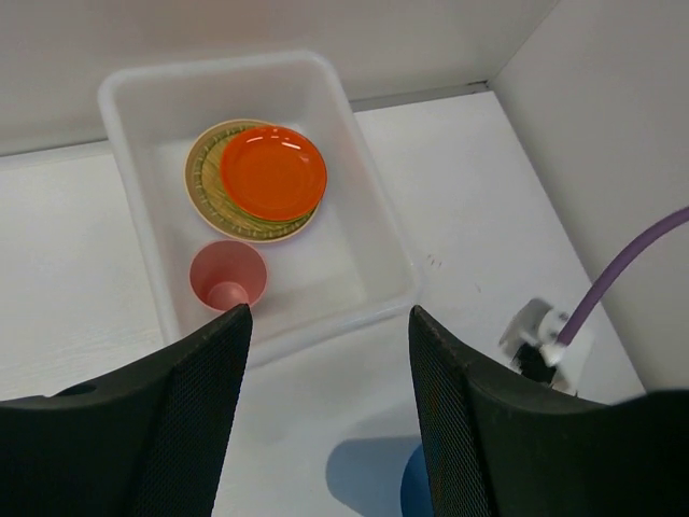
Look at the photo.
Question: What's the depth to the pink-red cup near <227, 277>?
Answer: ~55.0 cm.

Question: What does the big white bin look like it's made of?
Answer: Plastic

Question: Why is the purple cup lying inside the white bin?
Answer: The cup in the bin is pink, not purple.

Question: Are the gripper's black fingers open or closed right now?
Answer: Open

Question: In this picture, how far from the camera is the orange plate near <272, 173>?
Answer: ~61.4 cm.

